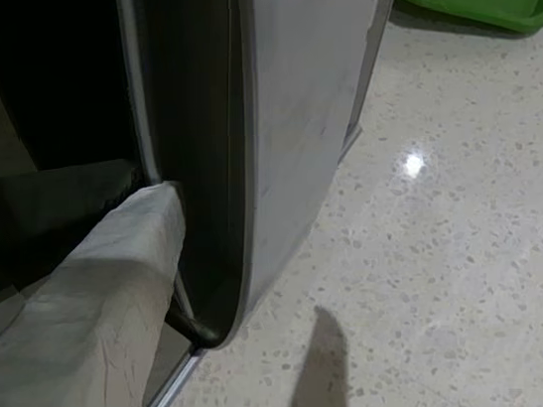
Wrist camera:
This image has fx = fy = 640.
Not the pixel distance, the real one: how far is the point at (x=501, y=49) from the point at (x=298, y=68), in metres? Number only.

0.255

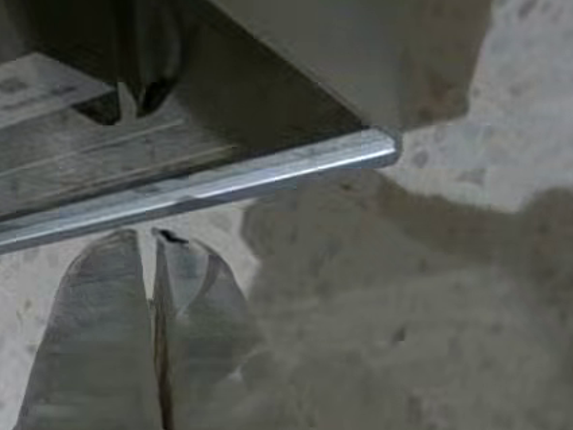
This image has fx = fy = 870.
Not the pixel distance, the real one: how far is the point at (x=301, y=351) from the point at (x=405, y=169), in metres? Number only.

0.036

